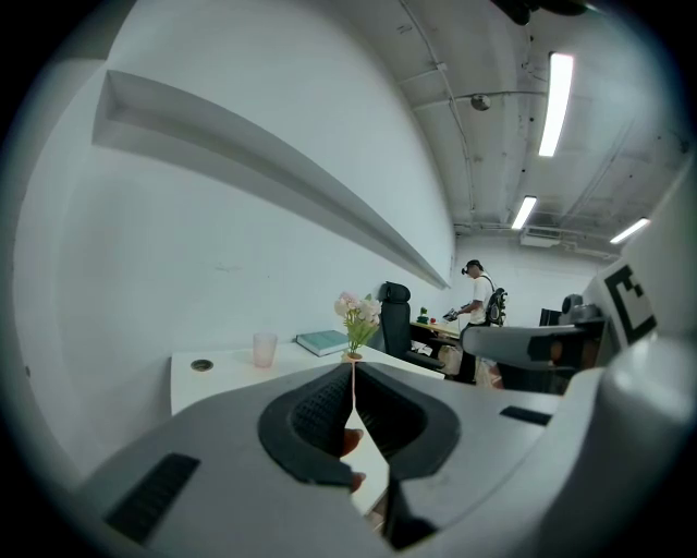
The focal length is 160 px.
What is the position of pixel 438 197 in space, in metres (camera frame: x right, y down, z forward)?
(1.384, -1.283, 2.263)

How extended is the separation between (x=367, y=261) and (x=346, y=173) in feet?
2.016

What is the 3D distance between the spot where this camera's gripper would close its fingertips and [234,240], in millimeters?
605

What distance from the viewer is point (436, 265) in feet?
7.639

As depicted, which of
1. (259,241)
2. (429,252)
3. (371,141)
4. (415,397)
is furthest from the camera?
(429,252)

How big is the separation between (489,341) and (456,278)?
5.272m

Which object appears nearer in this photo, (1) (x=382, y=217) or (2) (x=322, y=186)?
(2) (x=322, y=186)

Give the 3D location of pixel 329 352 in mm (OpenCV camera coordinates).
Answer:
(-92, 320, 675)

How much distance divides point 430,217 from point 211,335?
7.499 feet

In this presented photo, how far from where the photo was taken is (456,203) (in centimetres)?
308.1

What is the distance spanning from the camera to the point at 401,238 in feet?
4.097

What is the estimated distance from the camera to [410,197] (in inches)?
51.16

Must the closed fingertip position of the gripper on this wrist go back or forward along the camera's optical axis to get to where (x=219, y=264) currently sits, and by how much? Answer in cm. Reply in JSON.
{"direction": "forward", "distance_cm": 36.1}

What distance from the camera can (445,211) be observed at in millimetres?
2924

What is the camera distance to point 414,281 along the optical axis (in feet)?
6.703

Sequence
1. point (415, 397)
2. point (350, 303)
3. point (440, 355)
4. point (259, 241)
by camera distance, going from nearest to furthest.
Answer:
point (415, 397), point (350, 303), point (259, 241), point (440, 355)

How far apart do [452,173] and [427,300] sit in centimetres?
227.4

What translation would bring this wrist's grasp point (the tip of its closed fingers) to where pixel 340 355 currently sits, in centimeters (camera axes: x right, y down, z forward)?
(-5.3, 28.7, 57.5)

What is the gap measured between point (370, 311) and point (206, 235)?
568 millimetres

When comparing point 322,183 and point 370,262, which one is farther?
point 370,262

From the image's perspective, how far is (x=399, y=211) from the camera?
1.128m

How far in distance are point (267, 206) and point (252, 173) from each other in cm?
14.2

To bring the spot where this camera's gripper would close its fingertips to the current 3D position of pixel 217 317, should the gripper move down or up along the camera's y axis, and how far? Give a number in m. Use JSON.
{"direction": "down", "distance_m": 0.082}

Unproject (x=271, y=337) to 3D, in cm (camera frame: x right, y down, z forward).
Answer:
(-25.8, 19.2, 49.2)

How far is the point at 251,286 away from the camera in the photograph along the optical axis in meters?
0.565

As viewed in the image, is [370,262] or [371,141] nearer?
[371,141]

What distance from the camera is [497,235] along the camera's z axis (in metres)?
3.797
